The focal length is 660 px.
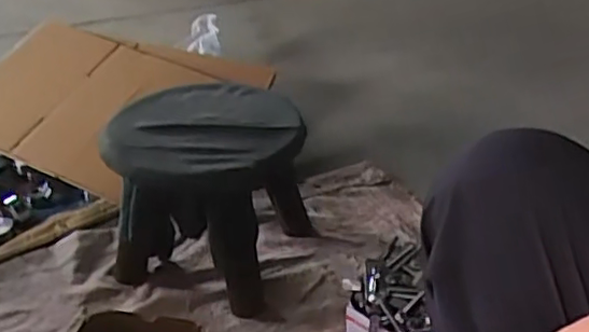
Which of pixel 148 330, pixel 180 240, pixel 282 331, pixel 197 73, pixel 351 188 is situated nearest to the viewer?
pixel 148 330

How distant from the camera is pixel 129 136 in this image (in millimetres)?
854

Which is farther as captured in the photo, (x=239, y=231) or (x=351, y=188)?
(x=351, y=188)

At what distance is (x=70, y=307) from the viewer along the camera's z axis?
3.006 ft

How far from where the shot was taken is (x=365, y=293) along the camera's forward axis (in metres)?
0.786

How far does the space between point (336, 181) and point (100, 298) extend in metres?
0.445

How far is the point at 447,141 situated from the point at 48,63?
31.93 inches

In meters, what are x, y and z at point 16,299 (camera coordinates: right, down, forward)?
(-0.390, 0.187, 0.932)

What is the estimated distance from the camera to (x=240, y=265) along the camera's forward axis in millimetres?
912

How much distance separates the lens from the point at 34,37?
1.336 metres

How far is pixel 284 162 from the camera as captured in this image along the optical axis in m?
0.875

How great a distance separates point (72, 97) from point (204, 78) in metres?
0.255

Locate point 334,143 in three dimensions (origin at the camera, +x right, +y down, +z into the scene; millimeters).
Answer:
(78, -43, 1297)

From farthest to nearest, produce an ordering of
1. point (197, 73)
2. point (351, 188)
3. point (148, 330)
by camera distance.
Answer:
1. point (197, 73)
2. point (351, 188)
3. point (148, 330)

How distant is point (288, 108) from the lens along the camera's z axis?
3.072 feet

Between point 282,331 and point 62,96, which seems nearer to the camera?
point 282,331

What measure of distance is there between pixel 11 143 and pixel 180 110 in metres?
0.435

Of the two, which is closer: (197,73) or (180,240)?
(180,240)

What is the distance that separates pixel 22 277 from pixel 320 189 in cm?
49.1

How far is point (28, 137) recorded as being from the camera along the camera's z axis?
118.5 centimetres

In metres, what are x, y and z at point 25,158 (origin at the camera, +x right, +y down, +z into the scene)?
(-0.477, -0.012, 1.177)

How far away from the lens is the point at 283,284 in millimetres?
938

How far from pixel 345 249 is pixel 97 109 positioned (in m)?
0.558
